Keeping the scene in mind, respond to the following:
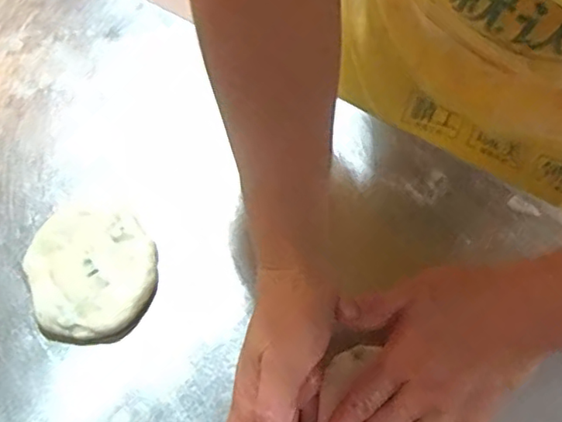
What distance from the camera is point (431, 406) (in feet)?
1.099

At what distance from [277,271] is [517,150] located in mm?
347

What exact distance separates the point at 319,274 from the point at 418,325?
6.9 cm

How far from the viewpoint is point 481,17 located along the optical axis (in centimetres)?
39.5

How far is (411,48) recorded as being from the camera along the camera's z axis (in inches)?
20.03

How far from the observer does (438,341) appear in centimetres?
33.6

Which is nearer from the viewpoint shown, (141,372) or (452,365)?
(452,365)

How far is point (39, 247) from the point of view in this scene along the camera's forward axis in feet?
1.305

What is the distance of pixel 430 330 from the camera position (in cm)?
33.8

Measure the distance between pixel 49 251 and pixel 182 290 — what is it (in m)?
0.091

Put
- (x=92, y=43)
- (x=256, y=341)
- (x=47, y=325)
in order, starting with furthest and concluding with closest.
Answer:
1. (x=92, y=43)
2. (x=47, y=325)
3. (x=256, y=341)

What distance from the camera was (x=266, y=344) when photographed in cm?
30.7

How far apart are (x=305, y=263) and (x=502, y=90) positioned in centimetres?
28.0

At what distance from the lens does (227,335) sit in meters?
0.389

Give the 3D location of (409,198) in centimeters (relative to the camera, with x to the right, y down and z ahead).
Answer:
(9.2, -0.9, 43.0)

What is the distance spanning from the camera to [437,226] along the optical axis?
421 millimetres

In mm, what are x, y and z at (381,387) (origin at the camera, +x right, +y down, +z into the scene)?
(57, 100, 341)

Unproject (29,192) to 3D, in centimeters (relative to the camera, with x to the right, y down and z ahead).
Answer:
(-17.9, -1.3, 42.6)

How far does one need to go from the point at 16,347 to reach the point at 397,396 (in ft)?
0.788

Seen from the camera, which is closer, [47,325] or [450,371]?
[450,371]

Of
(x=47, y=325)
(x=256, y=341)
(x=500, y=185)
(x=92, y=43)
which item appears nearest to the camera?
(x=256, y=341)

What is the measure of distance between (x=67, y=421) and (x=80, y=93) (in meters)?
0.241
